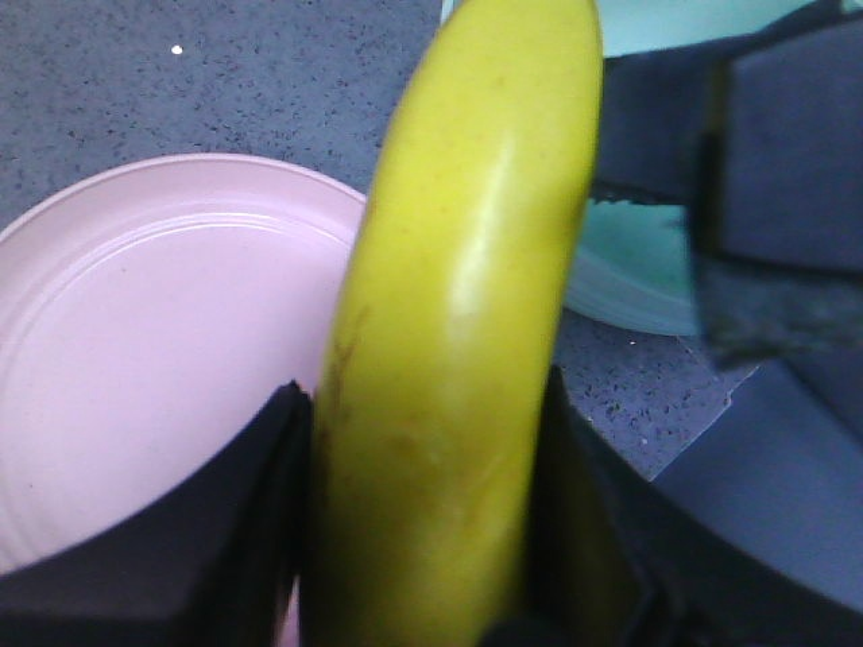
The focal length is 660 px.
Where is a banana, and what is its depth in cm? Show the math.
Position in the image: (438, 357)
Endpoints: (338, 305), (553, 340)
Size in the image = √((553 − 338)² + (340 − 305)²) = 218 px
Actual size ≈ 3.4 cm
Distance = focal length × actual size / size in the image = 660 × 3.4 / 218 = 10.3 cm
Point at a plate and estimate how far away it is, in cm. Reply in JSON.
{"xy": [169, 289], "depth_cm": 27.3}
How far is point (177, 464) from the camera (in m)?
0.248
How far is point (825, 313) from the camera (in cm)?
6.3
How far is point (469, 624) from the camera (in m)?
0.095
